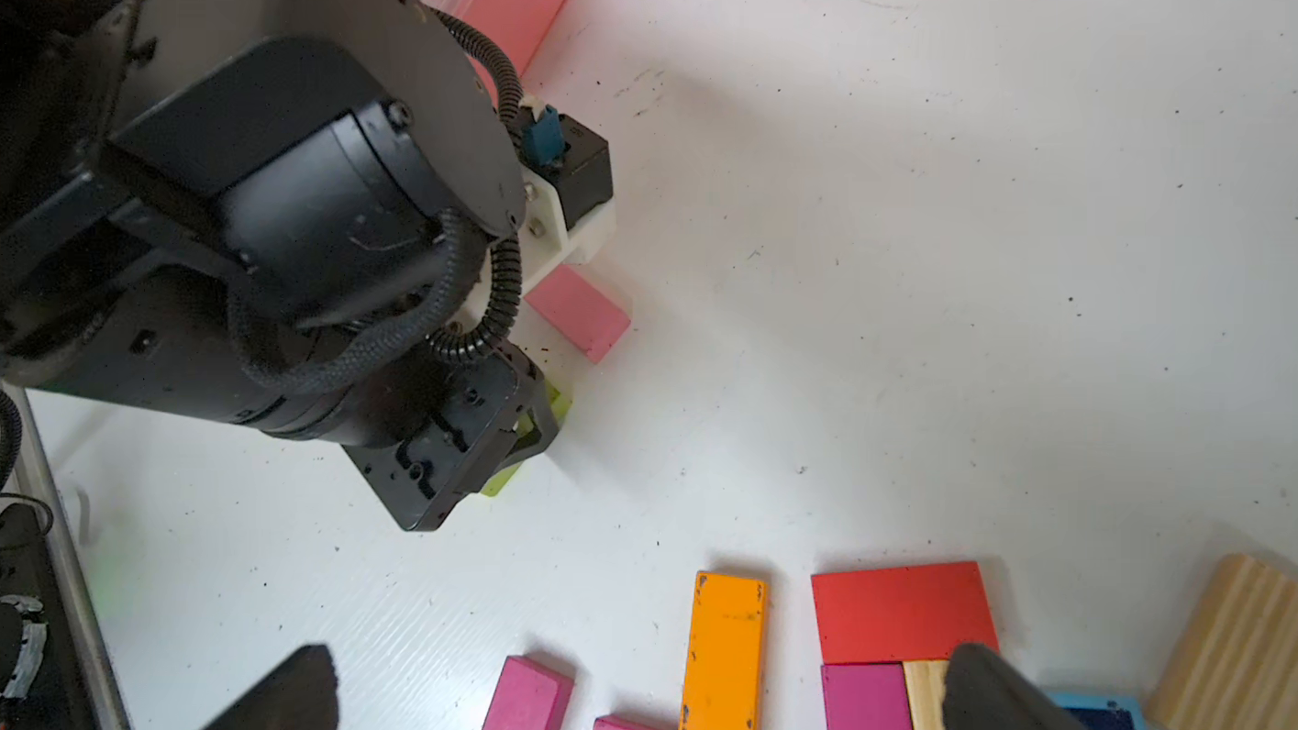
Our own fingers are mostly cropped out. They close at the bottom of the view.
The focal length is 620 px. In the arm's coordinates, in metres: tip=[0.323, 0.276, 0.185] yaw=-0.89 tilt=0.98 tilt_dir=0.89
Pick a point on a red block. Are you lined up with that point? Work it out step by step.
Red block: pixel (898, 610)
Spot straight below the gripper: (758, 691)
Offset right in the image ≈ 0.054 m
Offset up in the image ≈ 0.025 m
Image right, in the arm's axes = (cos(yaw), sin(yaw)) = (cos(-0.89), sin(-0.89)) = (0.629, -0.777)
Image up, in the arm's axes = (-sin(yaw), cos(yaw)) = (0.777, 0.629)
Move = offset right × image right + offset up × image up = 0.054 × (0.629, -0.777) + 0.025 × (0.777, 0.629) = (0.053, -0.026) m
Target = tip + move = (0.323, 0.276) + (0.053, -0.026) = (0.376, 0.250) m
Distance to move = √(0.053² + (-0.026)²) = 0.059 m
Lined up (within 0.02 m)? 0.059 ≥ 0.02, so no
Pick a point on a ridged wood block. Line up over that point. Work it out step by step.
Ridged wood block: pixel (1248, 671)
Spot straight below the gripper: (758, 691)
Offset right in the image ≈ 0.154 m
Offset up in the image ≈ 0.005 m
Image right, in the arm's axes = (cos(yaw), sin(yaw)) = (cos(-0.89), sin(-0.89)) = (0.629, -0.777)
Image up, in the arm's axes = (-sin(yaw), cos(yaw)) = (0.777, 0.629)
Move = offset right × image right + offset up × image up = 0.154 × (0.629, -0.777) + 0.005 × (0.777, 0.629) = (0.101, -0.117) m
Target = tip + move = (0.323, 0.276) + (0.101, -0.117) = (0.424, 0.159) m
Distance to move = √(0.101² + (-0.117)²) = 0.155 m
Lined up before the move (within 0.02 m)? 0.155 ≥ 0.02, so no
